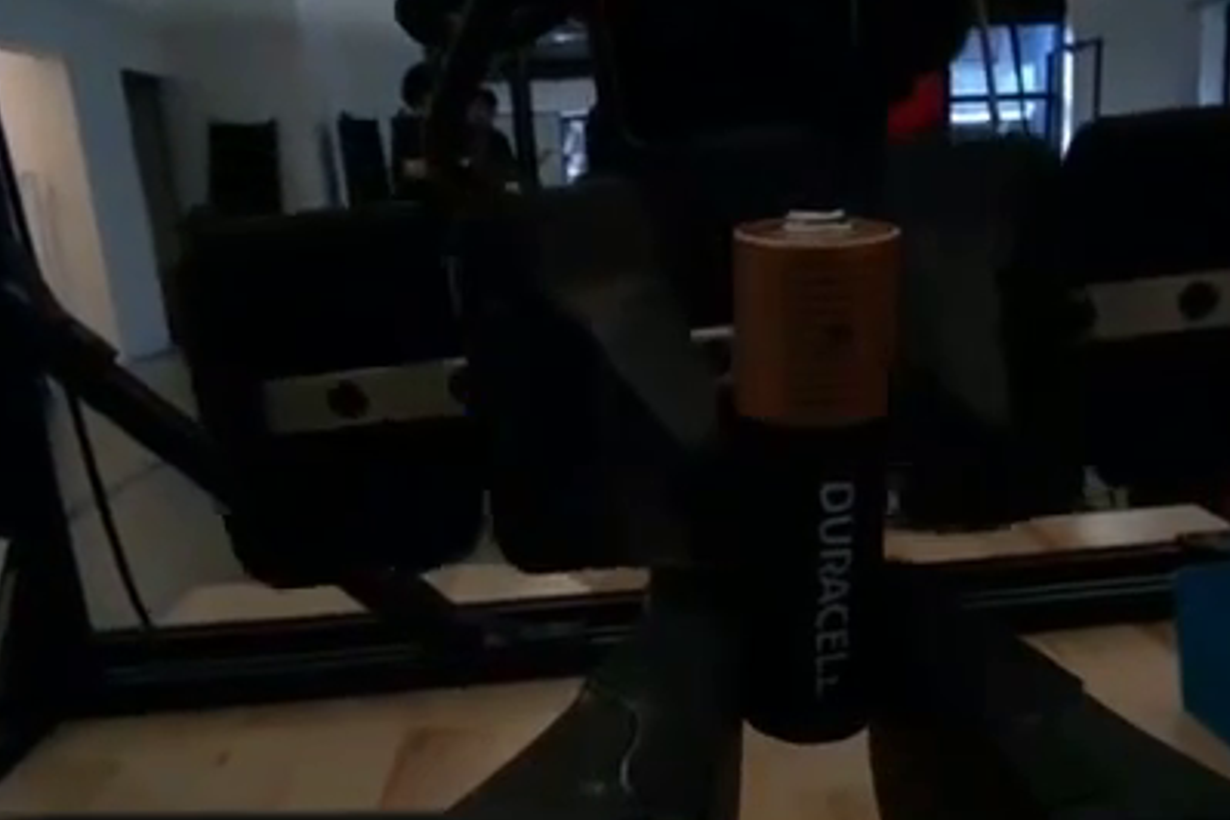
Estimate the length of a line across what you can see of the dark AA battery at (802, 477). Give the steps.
Physical size ~ 1.3 cm
Endpoints: (741, 477), (883, 477)
Size in the image = 883 - 741 = 142 px
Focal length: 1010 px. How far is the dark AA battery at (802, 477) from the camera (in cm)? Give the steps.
Distance from the camera = focal length * physical size / size in the image = 1010 * 1.3 / 142 = 9.2 cm
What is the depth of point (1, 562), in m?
0.505
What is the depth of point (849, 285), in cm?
9.0
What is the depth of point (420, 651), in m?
0.557
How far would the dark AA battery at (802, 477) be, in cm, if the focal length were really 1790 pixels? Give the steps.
Distance from the camera = focal length * physical size / size in the image = 1790 * 1.3 / 142 = 16.4 cm
